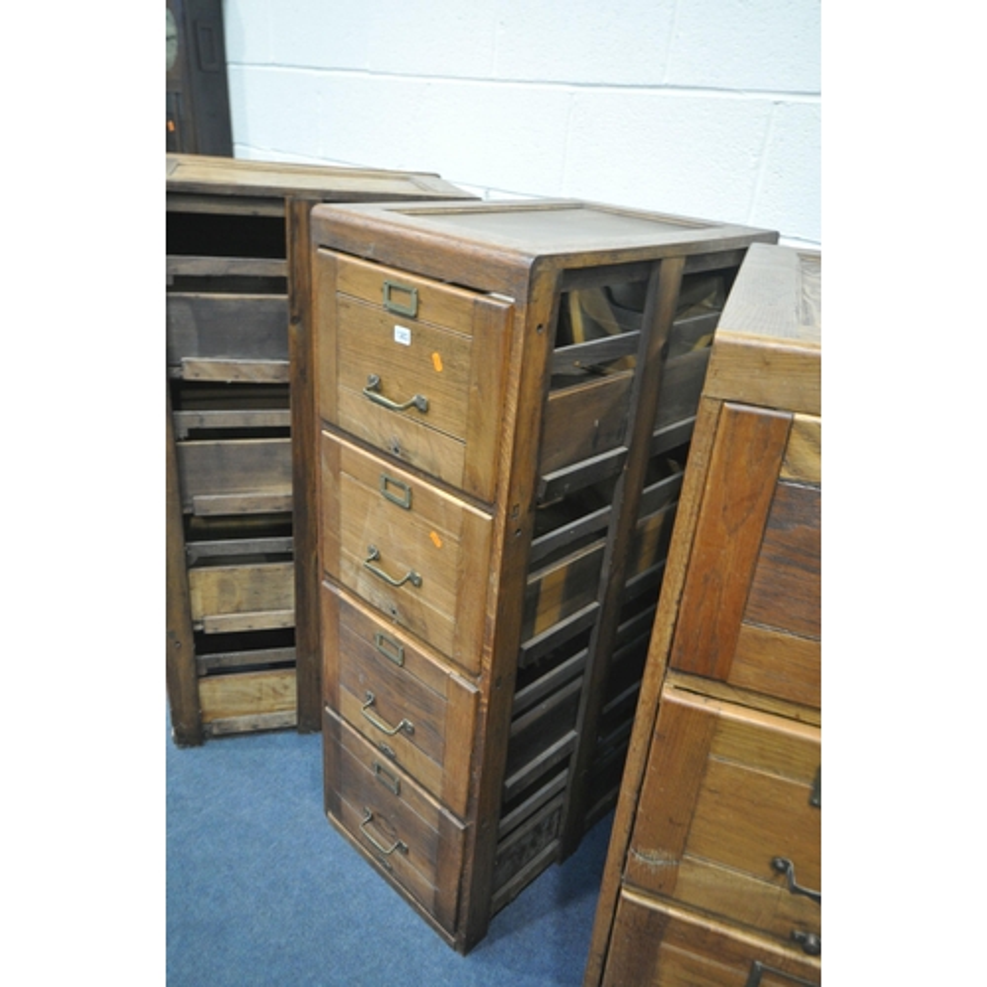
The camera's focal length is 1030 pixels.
Question: Not the pixel distance, the real one: how far is the drawer front at (757, 561) from the metal drawer pull at (387, 401)? Roughly is fine. Reply in plain English.
Answer: approx 0.7 m

Question: Distance from camera to the metal drawer pull at (387, 401) minus distance to the drawer front at (757, 561): what is it? Roughly is fine. Reply in plain English.
Answer: Roughly 0.4 m.

Question: Determine the distance from the open cabinet with missing drawers at (243, 439) to point (573, 577). Roughly is fine. Reply in plain English.
Answer: approx 0.9 m

Question: What distance separates point (591, 468) from the camera? Roughly is fine. Reply in plain English.
Answer: Somewhere near 1.6 m.

Question: Work out how far point (591, 468) is from point (216, 814). Roughly is fine. Reply in plain English.
Answer: Estimated: 1.2 m.

Question: Compute the depth of the open cabinet with missing drawers at (243, 439) in camera coordinates. Roughly is fine. Reply in plain English.
Answer: Around 2.2 m.

